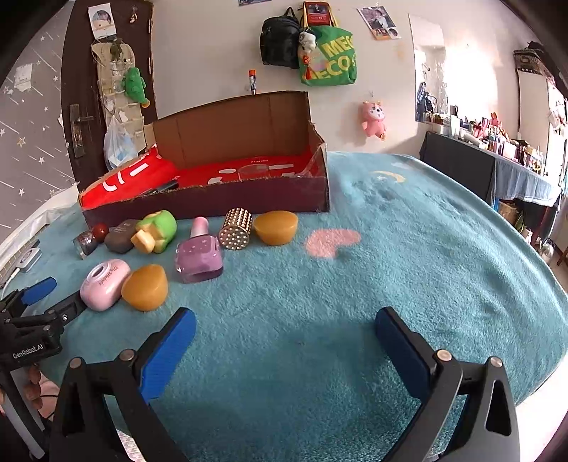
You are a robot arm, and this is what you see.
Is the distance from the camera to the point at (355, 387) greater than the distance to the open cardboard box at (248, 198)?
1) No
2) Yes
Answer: 1
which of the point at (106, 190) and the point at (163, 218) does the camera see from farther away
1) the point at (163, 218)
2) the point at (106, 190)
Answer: 2
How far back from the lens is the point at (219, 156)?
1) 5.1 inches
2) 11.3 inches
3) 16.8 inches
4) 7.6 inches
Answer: 3
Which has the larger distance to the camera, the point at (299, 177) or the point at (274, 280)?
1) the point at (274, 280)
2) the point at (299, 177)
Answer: 2
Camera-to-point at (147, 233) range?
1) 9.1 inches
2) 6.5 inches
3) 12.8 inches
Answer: 2
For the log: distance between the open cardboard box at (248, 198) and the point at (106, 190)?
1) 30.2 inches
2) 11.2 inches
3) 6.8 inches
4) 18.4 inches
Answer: 2
